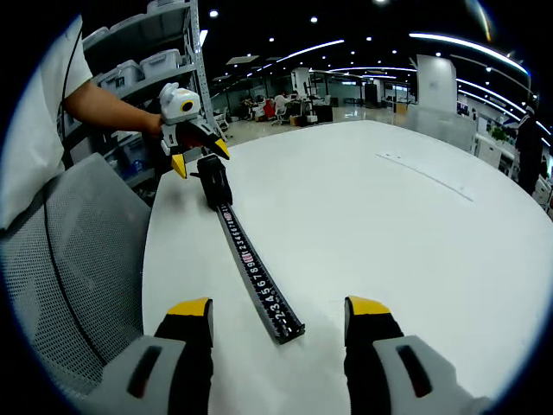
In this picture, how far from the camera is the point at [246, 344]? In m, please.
About 0.130 m.
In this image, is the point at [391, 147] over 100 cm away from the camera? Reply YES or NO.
NO.
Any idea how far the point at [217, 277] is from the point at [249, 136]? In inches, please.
About 170.5 in.
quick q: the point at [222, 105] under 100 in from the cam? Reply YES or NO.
NO.
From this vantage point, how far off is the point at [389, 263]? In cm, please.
About 17.5 cm.
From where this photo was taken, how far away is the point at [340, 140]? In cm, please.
About 57.2 cm.
